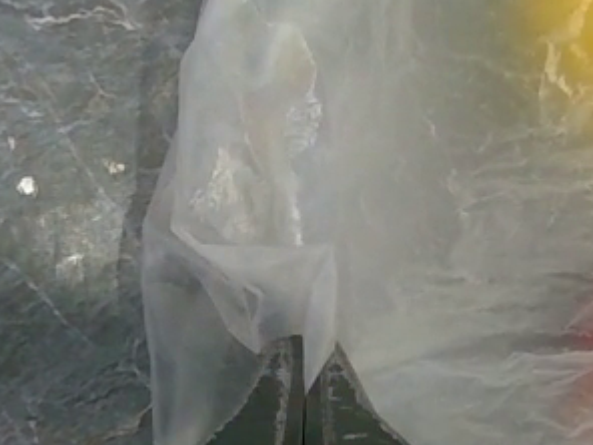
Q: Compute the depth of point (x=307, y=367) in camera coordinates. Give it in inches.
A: 5.2 inches.
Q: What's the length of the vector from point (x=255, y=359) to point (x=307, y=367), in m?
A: 0.018 meters.
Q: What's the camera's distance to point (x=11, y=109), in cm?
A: 12.5 centimeters.
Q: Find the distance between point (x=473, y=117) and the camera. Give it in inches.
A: 6.3 inches.
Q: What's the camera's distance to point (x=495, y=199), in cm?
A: 16.1 centimeters.
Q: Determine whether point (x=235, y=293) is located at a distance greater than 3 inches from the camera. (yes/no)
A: Yes.
